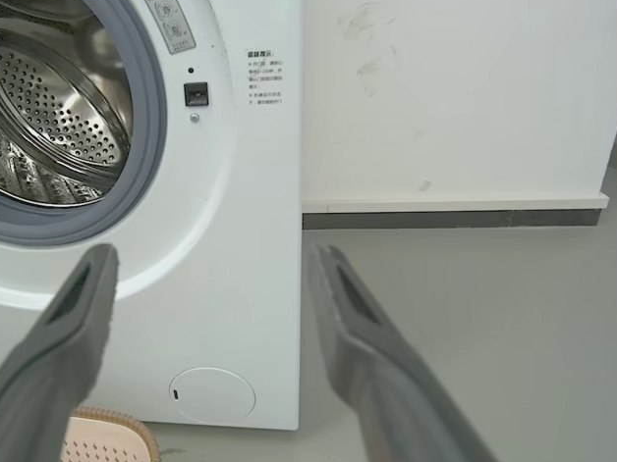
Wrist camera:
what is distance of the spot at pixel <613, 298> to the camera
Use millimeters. 996 mm.
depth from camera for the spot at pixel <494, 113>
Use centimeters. 107.9 cm.
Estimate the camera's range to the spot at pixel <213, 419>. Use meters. 0.653 m.
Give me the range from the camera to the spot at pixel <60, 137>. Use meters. 0.796 m.
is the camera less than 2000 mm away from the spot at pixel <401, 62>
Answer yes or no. Yes.
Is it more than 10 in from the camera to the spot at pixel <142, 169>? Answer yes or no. Yes.
